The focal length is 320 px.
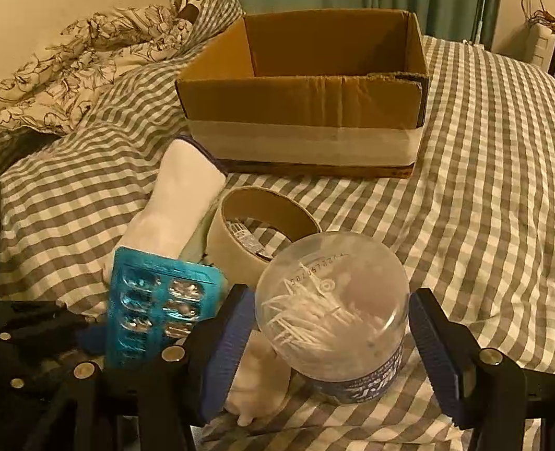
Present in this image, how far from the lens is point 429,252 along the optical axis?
22.0cm

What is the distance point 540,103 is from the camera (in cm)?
32.6

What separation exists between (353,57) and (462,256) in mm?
292

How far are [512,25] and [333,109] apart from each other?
6.845 ft

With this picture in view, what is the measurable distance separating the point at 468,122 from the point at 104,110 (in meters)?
0.466

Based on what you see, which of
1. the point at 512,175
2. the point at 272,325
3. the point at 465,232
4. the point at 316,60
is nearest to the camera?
the point at 272,325

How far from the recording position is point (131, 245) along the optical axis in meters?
0.219

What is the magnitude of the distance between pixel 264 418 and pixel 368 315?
4.19 inches

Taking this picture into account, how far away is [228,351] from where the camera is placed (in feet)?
0.293

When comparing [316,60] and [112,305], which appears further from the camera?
[316,60]

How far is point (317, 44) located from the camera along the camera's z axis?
366 millimetres

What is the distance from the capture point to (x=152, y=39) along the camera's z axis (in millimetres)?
600

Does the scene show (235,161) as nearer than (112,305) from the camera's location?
No

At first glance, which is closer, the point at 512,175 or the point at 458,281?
the point at 458,281

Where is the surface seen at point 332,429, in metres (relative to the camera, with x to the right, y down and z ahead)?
(0.025, 0.111, 0.147)

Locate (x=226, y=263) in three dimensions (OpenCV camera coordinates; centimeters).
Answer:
(-3.3, 2.5, 20.7)

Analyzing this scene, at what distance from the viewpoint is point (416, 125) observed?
9.29 inches

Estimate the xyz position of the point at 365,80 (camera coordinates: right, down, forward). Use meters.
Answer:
(0.062, -0.107, 0.213)

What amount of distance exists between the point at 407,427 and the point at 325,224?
173 millimetres

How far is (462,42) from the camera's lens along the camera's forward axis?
63.61 inches

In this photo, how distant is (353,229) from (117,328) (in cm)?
19.0

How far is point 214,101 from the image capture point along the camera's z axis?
0.856ft

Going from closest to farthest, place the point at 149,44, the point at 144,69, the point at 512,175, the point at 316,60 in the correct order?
the point at 512,175 → the point at 316,60 → the point at 144,69 → the point at 149,44
